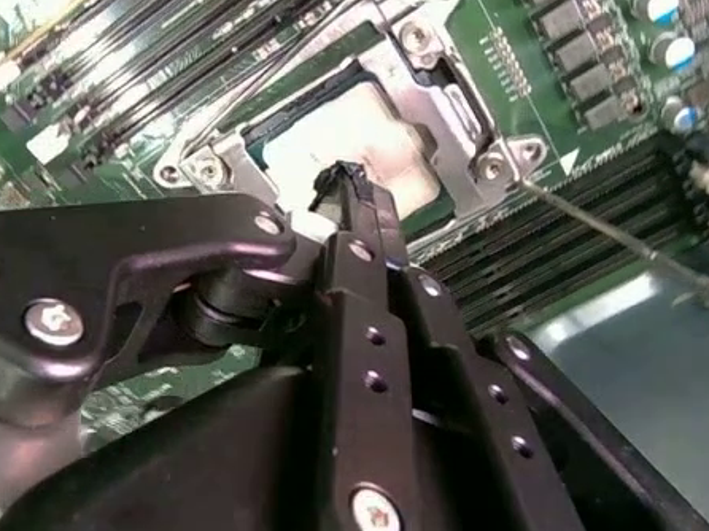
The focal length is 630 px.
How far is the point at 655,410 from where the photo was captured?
0.189m

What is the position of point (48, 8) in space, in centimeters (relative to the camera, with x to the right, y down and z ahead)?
(-8.1, -6.8, 15.9)

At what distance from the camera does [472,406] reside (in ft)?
0.307

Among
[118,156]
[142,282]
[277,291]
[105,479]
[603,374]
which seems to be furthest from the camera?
[603,374]

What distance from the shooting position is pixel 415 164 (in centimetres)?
18.6

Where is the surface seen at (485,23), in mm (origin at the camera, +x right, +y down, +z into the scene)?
(36, -66, 173)

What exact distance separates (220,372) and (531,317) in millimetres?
115

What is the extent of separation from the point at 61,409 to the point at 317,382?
3.3 cm

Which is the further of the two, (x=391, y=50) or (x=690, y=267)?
(x=690, y=267)

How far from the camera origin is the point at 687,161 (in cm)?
18.7

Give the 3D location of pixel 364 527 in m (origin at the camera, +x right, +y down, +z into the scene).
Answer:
(0.001, 0.026, 0.064)

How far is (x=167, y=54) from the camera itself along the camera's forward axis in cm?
16.7

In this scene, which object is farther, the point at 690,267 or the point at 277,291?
the point at 690,267

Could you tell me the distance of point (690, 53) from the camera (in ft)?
0.573

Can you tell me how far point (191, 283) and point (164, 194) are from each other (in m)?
0.092

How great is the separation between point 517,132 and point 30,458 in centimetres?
16.2

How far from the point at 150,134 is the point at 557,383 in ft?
0.423

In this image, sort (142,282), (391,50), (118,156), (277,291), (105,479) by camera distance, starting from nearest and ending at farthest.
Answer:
(105,479), (142,282), (277,291), (391,50), (118,156)

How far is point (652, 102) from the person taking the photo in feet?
0.625

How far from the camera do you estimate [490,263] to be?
21.3cm

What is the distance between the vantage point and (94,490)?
61 mm

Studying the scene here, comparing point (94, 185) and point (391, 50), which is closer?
point (391, 50)

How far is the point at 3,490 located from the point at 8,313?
0.019m
